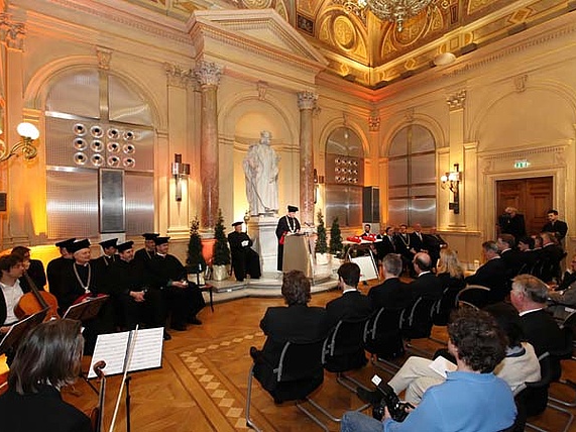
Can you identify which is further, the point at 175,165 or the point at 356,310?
the point at 175,165

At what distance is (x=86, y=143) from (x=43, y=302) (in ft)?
17.0

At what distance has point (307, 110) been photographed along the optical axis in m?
10.2

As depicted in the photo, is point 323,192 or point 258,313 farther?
point 323,192

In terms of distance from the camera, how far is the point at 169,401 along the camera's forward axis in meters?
3.00

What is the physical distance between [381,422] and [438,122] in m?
10.7

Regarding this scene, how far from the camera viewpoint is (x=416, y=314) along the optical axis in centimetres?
352

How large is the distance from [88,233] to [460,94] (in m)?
10.7

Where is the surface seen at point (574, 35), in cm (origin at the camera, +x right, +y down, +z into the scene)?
(674, -424, 765)

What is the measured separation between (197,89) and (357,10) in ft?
22.3

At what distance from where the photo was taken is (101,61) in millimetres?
7341

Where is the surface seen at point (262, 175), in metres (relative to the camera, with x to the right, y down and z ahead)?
(-0.60, -0.99, 8.08)

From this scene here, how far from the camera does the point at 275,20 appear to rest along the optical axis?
910 centimetres

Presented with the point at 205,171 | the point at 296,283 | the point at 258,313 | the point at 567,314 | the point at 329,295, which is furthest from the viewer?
the point at 205,171

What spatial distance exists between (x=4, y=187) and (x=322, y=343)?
6586 millimetres

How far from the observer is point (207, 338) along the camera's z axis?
177 inches

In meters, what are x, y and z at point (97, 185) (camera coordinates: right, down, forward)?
(-4.21, -0.68, 7.51)

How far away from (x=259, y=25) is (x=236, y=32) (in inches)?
35.3

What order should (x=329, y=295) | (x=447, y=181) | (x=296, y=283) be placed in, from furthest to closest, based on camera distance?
(x=447, y=181) → (x=329, y=295) → (x=296, y=283)

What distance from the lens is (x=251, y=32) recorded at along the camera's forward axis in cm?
889

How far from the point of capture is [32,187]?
6.72 metres

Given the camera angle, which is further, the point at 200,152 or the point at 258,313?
the point at 200,152

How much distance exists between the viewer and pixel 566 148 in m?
7.87
